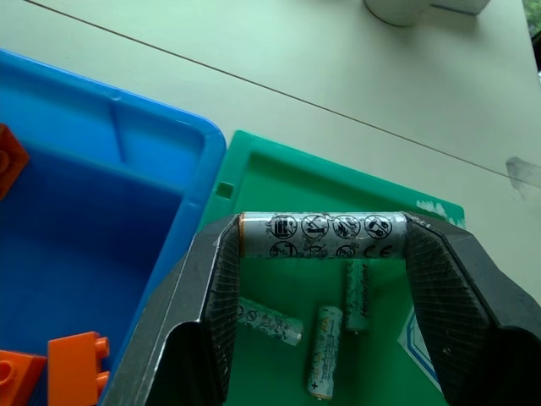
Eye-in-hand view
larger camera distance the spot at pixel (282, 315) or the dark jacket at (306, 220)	not in frame
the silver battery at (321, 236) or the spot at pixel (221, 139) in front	silver battery at (321, 236)
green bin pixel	(279, 181)
